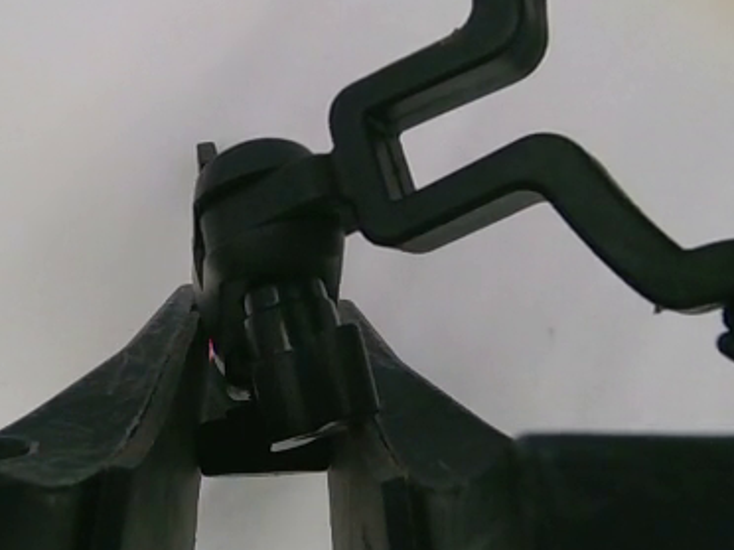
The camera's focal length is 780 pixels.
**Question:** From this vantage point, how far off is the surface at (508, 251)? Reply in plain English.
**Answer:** I'd say 31.6 cm.

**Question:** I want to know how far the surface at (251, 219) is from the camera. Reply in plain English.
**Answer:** Roughly 11.5 cm.

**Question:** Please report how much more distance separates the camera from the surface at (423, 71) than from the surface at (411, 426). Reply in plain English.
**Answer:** Roughly 2.4 cm farther from the camera.

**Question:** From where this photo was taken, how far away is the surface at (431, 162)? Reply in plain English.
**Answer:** That's 31.9 cm.

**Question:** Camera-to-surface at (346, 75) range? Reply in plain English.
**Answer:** It's about 32.2 cm away.

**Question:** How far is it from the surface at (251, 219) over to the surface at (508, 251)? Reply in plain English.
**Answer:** Approximately 21.4 cm.

